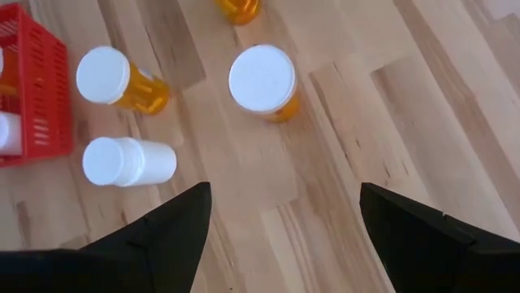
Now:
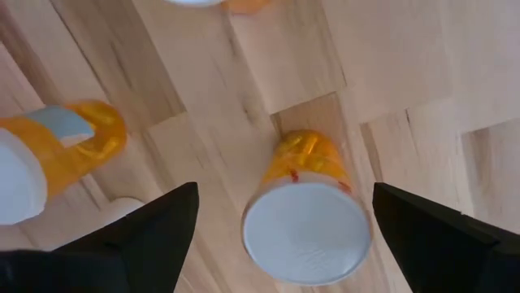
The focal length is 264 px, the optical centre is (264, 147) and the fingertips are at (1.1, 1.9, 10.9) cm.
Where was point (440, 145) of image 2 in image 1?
[359, 80]
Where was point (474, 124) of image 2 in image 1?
[375, 66]
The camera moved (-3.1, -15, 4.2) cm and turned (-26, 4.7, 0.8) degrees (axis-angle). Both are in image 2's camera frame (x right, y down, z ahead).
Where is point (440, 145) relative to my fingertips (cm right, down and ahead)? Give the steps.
Same point in image 1: (359, 80)
Lens distortion: small
With the camera's turn undone = (359, 80) rotated by (26, -4.7, -0.8) degrees = (354, -73)
Shift in y = -73 - 145 = -218 px
Pixels from centre = -73 - 147 = -220 px
Depth = (focal length * move down - pixels from centre * move ahead) / shift = (264 * (-15) - (-220) * 4.2) / (-218) = (-3960 - (-924)) / (-218) = -3036 / (-218) = 13.9 cm
Right of the camera = (x - centre x) * depth / focal length = (440 - 264) * 13.9 / 264 = 9.3 cm
Down from the camera = (y - centre y) * depth / focal length = (145 - 147) * 13.9 / 264 = -0.1 cm
From the fingertips = (right, down, depth) - fingertips = (9.3, -0.1, 13.9) - (1.1, 1.9, 10.9) = (8.2, -2.0, 3.0) cm
Would the fingertips close on that exact spot? no
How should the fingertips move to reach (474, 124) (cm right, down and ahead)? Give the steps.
Same point in image 1: (375, 66)
Lens distortion: small
With the camera's turn undone = (375, 66) rotated by (26, -4.7, -0.8) degrees = (377, -95)
Shift in y = -95 - 124 = -219 px
Pixels from centre = -95 - 147 = -242 px
Depth = (focal length * move down - pixels from centre * move ahead) / shift = (264 * (-15) - (-242) * 4.2) / (-219) = (-3960 - (-1016.4)) / (-219) = -2943.6 / (-219) = 13.4 cm
Right of the camera = (x - centre x) * depth / focal length = (474 - 264) * 13.4 / 264 = 10.7 cm
Down from the camera = (y - centre y) * depth / focal length = (124 - 147) * 13.4 / 264 = -1.2 cm
From the fingertips = (right, down, depth) - fingertips = (10.7, -1.2, 13.4) - (1.1, 1.9, 10.9) = (9.6, -3.1, 2.5) cm
Would the fingertips close on that exact spot? no
